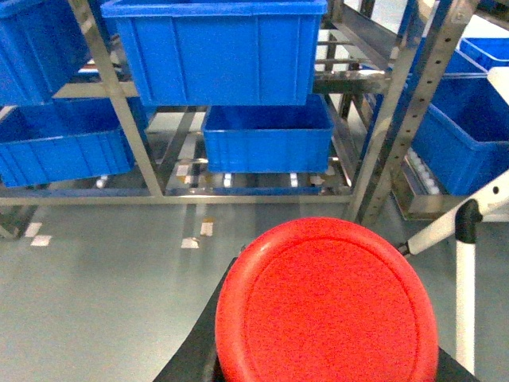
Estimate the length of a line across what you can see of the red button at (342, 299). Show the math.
True size ~ 4.1 cm
Edge pixels: (219, 299), (429, 299)
Size in pixels = 429 - 219 = 210 px
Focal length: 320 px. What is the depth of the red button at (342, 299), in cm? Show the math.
Depth = focal length * true size / size in pixels = 320 * 4.1 / 210 = 6.2 cm
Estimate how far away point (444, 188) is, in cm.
97.4
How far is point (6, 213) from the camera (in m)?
1.365
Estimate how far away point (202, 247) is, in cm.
123.9
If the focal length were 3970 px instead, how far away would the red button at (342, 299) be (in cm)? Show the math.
Depth = focal length * true size / size in pixels = 3970 * 4.1 / 210 = 77.5 cm
